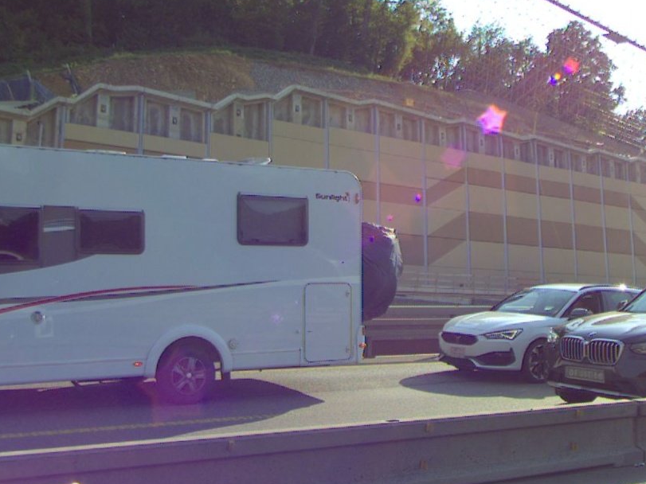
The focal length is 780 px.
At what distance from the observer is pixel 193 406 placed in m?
8.41

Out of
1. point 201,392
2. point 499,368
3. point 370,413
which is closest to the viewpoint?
point 370,413

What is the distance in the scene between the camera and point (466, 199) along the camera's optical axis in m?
68.2

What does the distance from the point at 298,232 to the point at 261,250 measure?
1.79 feet

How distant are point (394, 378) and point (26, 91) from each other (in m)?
47.2

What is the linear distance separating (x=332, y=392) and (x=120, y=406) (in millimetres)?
2580

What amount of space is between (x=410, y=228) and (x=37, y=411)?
5718 centimetres

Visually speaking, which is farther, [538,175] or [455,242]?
[538,175]

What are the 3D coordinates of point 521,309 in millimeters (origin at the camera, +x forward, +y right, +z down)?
(12039, 3044, 990)

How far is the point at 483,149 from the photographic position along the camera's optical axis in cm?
7063

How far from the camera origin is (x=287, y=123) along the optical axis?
58391 mm

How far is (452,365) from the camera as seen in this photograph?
1264 cm

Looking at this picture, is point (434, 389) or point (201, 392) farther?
point (434, 389)

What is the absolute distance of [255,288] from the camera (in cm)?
935

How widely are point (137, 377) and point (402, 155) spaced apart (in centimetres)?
5727

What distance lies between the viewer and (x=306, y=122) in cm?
5935

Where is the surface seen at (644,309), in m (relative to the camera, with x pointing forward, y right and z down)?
(9.92, 4.06, 0.82)

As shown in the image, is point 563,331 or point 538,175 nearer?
point 563,331

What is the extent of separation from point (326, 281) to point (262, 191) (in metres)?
1.38

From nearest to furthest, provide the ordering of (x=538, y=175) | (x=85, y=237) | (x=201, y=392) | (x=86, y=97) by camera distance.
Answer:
(x=201, y=392) → (x=85, y=237) → (x=86, y=97) → (x=538, y=175)

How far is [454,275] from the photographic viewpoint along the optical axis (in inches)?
2375

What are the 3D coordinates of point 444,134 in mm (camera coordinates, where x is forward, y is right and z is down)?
(69027, 10558, -9050)

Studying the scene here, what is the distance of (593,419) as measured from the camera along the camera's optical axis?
6.44m
